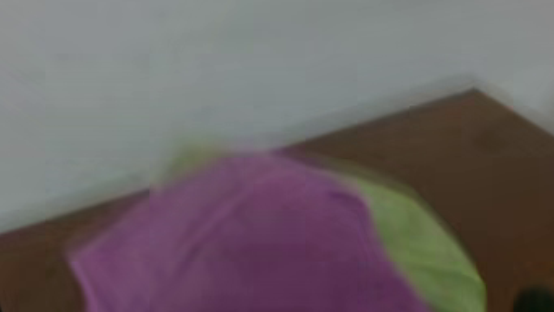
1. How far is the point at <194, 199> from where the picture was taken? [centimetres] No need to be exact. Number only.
39
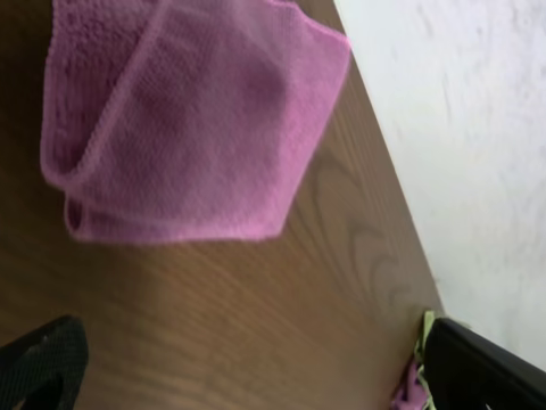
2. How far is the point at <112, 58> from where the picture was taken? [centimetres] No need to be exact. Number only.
11
